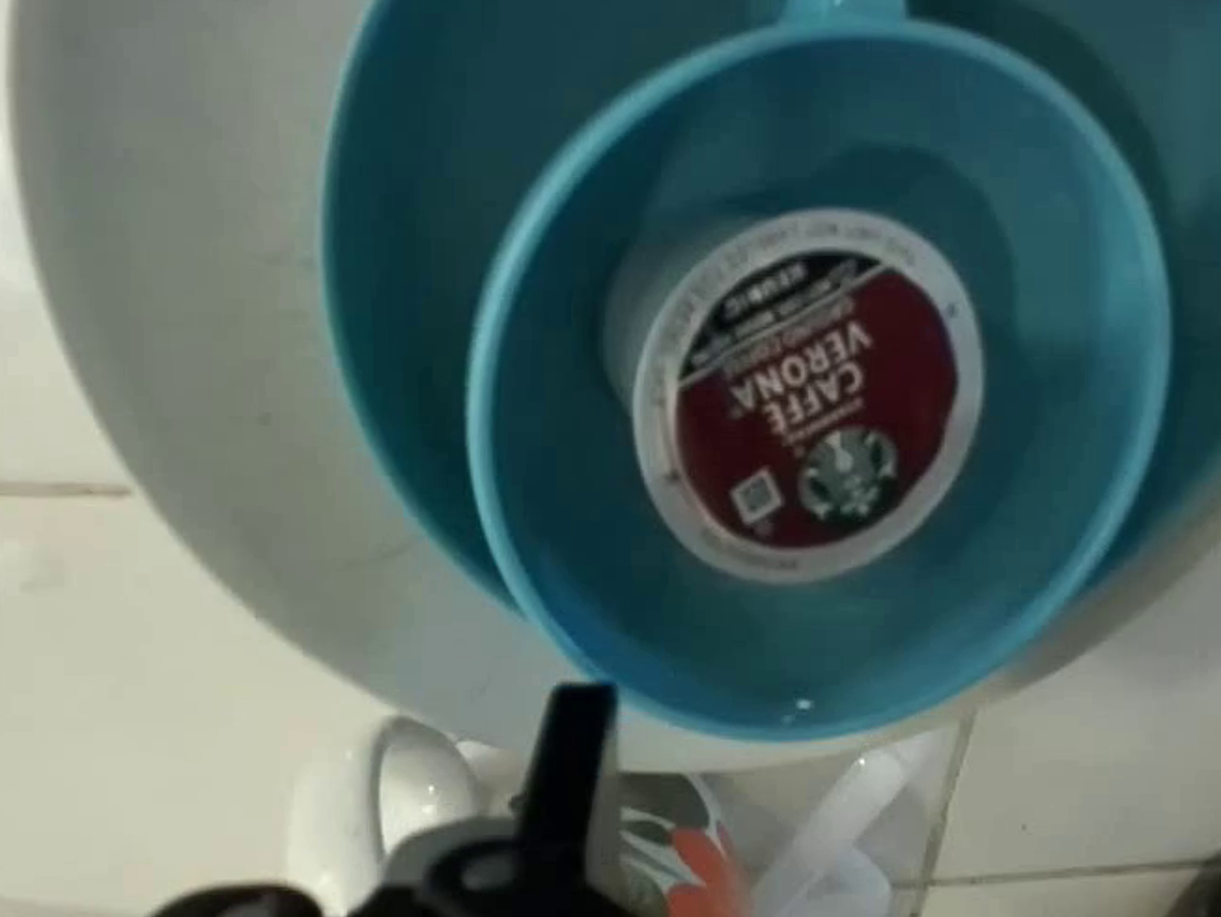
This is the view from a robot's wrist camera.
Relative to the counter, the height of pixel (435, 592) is 22 mm.
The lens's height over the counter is 221 mm.
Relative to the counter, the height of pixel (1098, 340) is 58 mm.
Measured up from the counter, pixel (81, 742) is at 0 mm.
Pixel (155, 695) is 0 mm above the counter.
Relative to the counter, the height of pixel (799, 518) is 68 mm.
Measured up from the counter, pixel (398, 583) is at 22 mm.
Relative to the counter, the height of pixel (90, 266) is 27 mm.
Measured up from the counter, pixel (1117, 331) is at 60 mm.
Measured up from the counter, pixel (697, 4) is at 37 mm.
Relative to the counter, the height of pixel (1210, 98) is 42 mm.
